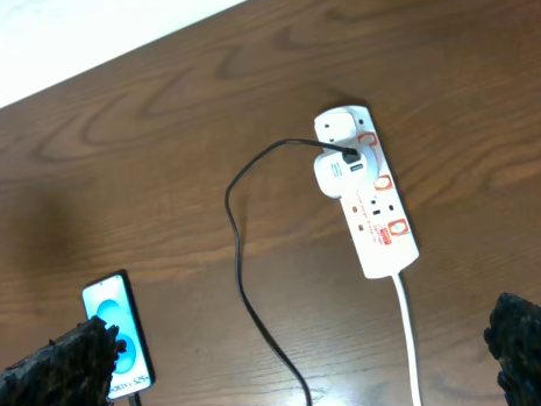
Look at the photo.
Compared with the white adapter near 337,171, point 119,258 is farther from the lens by 14cm.
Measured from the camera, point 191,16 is 55cm away.
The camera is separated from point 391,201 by 43cm.
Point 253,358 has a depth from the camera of 48cm.
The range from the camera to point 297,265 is 47cm.
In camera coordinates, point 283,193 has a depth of 49cm.
